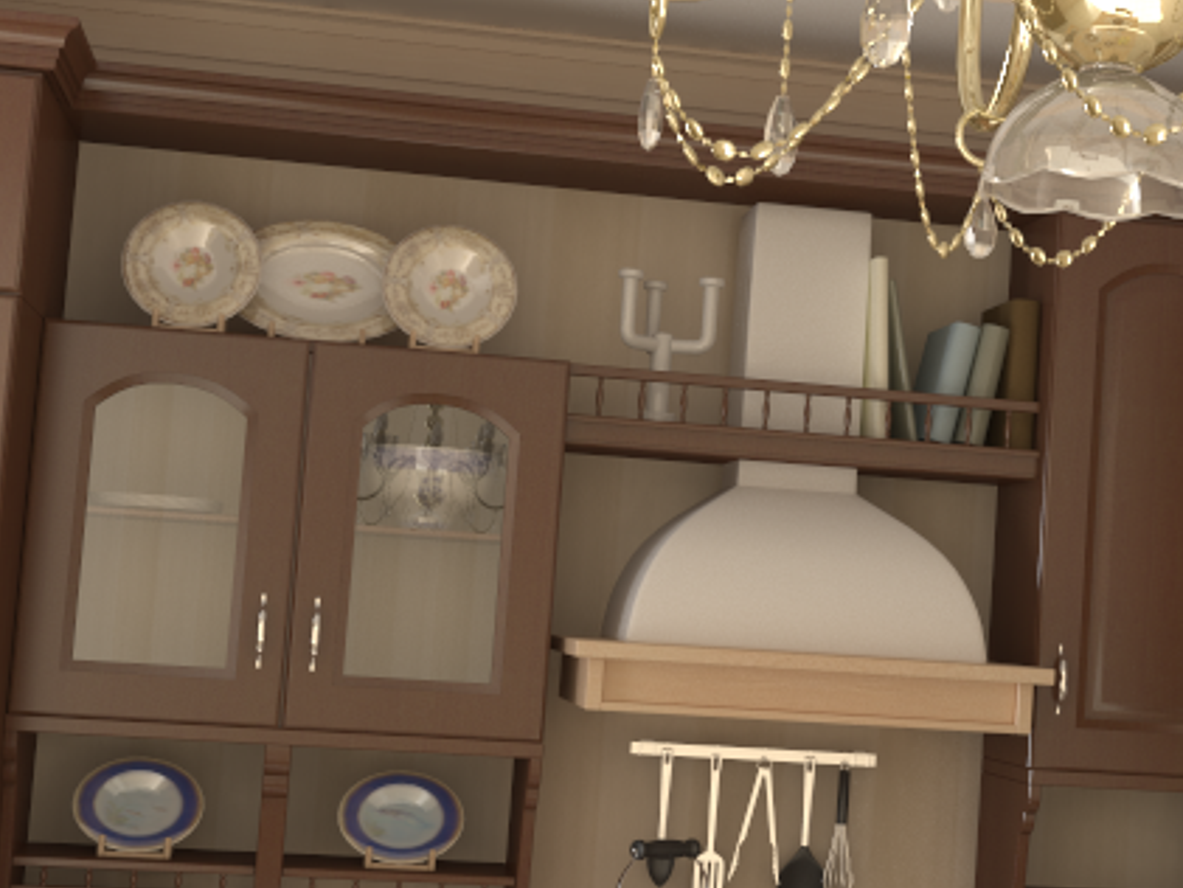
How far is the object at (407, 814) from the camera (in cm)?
400.7
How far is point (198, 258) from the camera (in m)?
3.92
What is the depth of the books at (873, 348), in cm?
423.4
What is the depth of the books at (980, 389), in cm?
425.5
